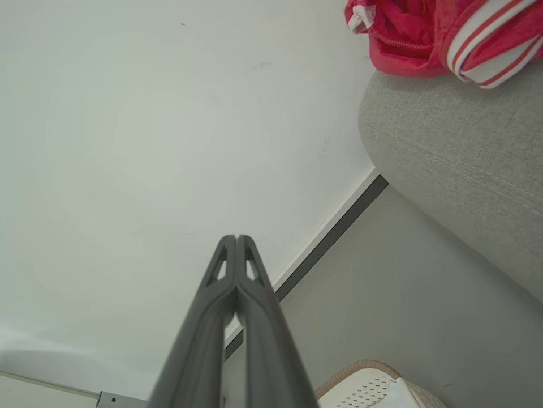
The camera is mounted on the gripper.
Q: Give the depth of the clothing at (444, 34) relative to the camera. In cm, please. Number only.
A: 21.0
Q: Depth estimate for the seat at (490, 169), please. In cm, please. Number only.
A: 21.8
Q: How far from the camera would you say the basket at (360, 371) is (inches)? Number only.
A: 16.8
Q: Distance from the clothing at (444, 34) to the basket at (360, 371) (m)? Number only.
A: 0.435
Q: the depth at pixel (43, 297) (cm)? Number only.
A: 72.5
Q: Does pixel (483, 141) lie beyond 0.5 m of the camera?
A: No
